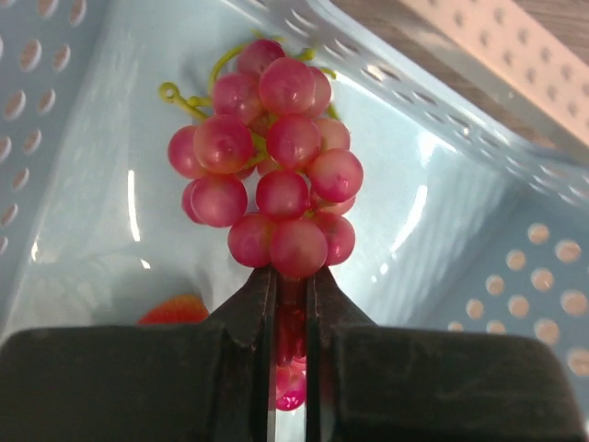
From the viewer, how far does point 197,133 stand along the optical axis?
10.9cm

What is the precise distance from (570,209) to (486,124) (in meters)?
0.066

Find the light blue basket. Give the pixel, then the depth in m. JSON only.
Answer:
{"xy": [84, 231], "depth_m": 0.153}

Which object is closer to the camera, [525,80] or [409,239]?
[525,80]

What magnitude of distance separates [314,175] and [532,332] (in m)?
0.111

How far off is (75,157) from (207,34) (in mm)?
70

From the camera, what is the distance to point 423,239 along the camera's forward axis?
0.175 metres

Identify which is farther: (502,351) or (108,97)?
(108,97)

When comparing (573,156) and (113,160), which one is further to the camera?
(113,160)

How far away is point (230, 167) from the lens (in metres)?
0.110

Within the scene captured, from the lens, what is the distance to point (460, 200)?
0.168 metres

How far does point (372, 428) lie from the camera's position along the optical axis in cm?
2.9

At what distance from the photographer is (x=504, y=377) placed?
3.1cm

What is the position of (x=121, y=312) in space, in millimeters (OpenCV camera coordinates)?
(-82, 43, 171)

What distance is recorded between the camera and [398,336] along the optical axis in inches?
1.33

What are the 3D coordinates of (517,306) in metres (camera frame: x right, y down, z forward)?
(0.095, 0.036, 0.152)

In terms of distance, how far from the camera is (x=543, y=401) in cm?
3.0
